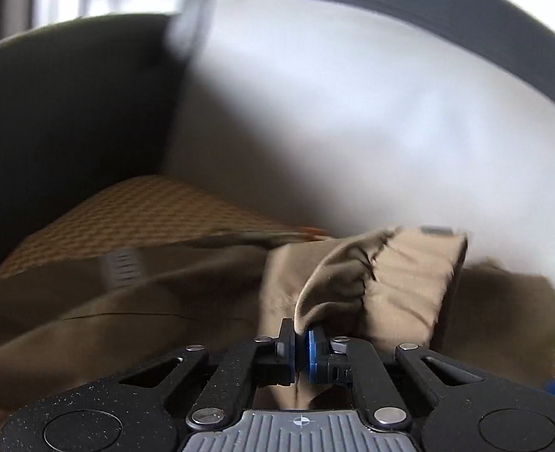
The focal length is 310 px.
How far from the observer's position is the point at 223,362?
8.2 cm

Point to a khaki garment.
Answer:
(79,302)

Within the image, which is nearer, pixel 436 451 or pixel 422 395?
pixel 436 451

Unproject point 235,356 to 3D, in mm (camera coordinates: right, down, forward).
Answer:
(-13, 39, 88)

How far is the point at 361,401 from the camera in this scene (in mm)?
61

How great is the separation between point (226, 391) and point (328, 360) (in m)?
0.041

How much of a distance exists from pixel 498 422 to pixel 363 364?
43 mm

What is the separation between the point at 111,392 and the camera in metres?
0.062

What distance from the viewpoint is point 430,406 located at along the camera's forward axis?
0.058 metres

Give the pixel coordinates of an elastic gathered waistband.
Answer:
(407, 277)

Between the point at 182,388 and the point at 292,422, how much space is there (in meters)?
0.032

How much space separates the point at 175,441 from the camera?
48 mm

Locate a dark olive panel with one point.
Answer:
(58, 115)

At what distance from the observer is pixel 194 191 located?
458 millimetres

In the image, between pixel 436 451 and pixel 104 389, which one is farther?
pixel 104 389

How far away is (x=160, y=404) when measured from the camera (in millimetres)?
59

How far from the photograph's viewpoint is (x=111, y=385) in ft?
0.211

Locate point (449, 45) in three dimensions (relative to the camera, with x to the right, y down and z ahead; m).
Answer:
(0.248, -0.279, 0.351)

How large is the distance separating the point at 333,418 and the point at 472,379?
44 mm

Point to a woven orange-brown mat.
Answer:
(141, 206)
